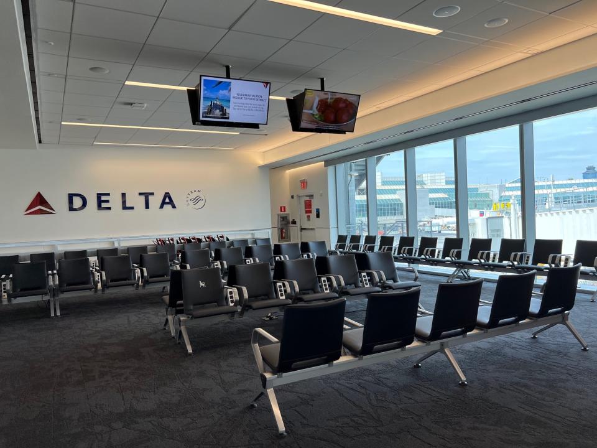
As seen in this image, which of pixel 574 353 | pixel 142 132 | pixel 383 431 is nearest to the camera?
pixel 383 431

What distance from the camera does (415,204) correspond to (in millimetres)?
10703

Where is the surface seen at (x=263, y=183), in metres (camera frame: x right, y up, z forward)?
(-1.04, 1.21, 13.30)

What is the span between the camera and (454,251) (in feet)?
26.6

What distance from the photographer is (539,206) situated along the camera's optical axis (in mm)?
8031

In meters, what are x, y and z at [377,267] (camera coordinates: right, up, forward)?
(1.12, -0.61, 6.27)

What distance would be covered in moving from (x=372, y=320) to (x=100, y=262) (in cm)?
603

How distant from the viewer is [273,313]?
6.18 metres

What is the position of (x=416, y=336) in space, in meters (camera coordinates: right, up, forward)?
(0.94, -0.90, 3.53)

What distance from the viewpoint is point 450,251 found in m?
8.23

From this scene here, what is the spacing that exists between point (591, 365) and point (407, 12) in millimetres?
3706

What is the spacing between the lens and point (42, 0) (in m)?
3.85

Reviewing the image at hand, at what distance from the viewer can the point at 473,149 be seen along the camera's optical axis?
924 centimetres

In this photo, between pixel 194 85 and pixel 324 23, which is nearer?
pixel 324 23

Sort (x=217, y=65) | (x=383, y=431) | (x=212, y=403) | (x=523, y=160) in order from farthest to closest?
(x=523, y=160), (x=217, y=65), (x=212, y=403), (x=383, y=431)

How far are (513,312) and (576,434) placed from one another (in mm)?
1242

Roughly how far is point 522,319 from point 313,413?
2.05 meters

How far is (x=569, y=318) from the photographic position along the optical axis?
5289 millimetres

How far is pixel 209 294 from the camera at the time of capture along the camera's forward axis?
4988 mm

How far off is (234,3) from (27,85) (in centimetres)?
288

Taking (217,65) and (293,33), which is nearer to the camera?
(293,33)

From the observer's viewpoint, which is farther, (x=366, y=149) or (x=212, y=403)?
(x=366, y=149)

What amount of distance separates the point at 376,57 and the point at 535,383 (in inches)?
168
